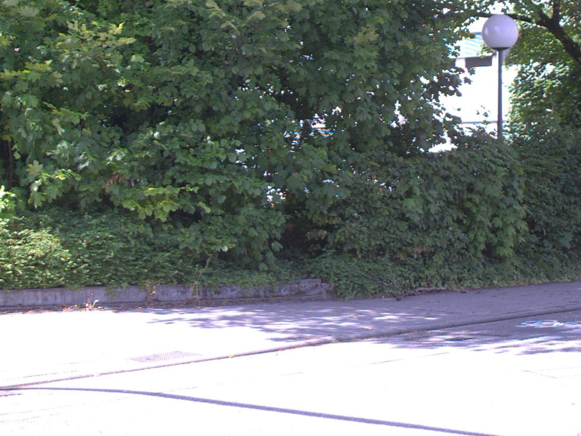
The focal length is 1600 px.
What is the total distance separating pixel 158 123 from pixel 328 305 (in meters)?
3.01

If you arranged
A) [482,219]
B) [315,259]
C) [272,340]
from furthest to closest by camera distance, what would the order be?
1. [482,219]
2. [315,259]
3. [272,340]

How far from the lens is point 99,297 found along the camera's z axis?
18.2 m

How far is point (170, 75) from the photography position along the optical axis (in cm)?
1864

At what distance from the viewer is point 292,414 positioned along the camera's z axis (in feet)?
35.0

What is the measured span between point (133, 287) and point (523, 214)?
6.35m

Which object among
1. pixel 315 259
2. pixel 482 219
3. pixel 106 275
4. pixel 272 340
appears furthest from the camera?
pixel 482 219

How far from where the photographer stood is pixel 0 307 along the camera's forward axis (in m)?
17.7

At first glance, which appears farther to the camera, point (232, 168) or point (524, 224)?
point (524, 224)

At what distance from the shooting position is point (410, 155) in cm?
2068

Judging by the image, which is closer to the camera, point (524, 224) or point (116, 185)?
point (116, 185)

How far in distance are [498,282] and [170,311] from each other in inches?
241

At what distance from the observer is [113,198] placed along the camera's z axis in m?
18.6

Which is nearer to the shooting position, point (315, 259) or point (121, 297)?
point (121, 297)

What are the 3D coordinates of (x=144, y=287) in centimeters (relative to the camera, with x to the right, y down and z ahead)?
(-169, 80, 1853)

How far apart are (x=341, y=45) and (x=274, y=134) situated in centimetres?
208

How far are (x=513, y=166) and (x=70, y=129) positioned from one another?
21.5ft

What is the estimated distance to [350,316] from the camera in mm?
17770

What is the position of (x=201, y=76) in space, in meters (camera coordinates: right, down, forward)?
(-1.06, -1.69, 19.16)

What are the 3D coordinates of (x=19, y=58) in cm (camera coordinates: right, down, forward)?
(-316, -185, 1865)

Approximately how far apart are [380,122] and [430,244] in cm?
193

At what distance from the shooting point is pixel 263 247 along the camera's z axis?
19756 millimetres

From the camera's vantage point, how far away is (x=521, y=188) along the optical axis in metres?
22.4
